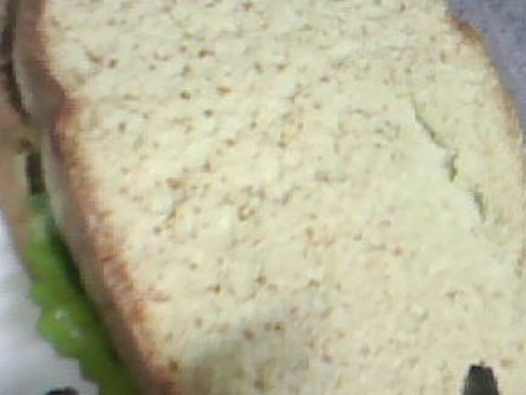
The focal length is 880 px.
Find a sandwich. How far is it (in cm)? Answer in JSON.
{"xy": [261, 166], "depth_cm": 18.1}
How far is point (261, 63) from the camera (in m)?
0.18
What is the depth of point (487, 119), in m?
0.21
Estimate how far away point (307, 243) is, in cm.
18.2
